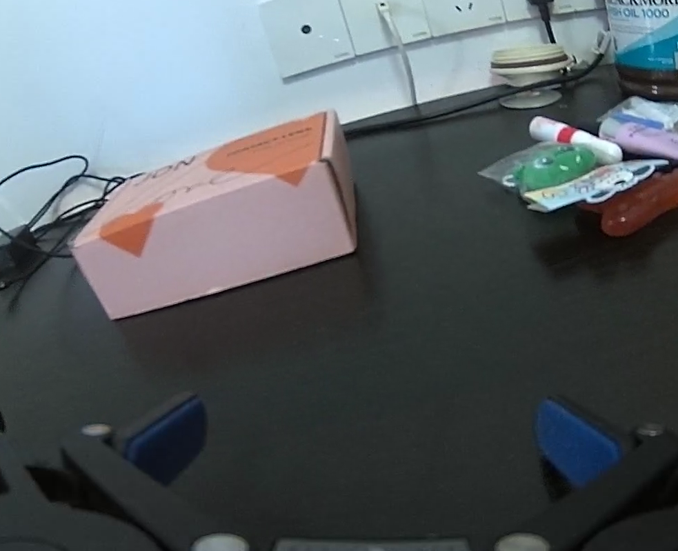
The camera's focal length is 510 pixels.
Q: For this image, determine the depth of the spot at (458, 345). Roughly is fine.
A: 20 cm.
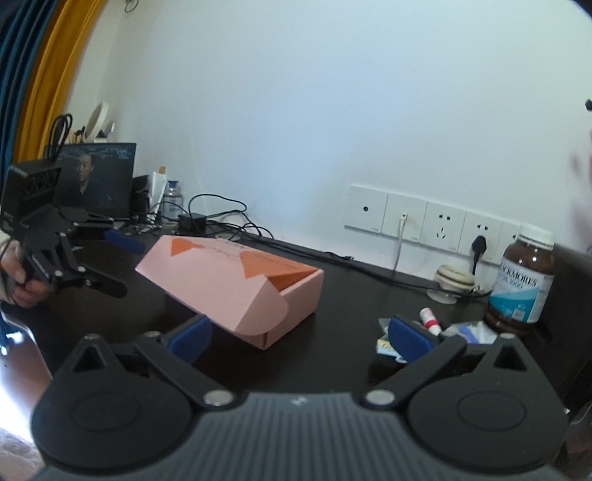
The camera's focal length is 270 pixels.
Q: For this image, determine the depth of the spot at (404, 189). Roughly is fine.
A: 53 cm.
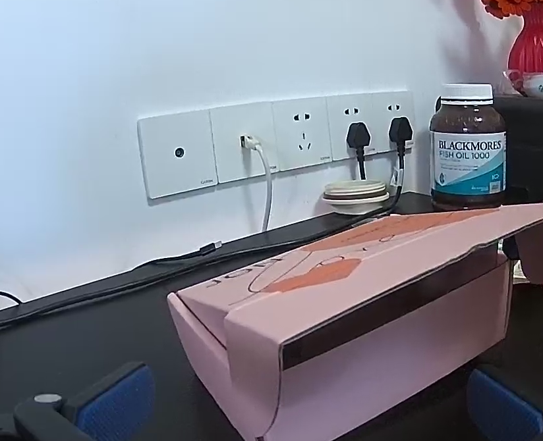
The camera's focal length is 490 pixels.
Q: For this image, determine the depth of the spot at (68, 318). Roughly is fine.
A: 42 cm.
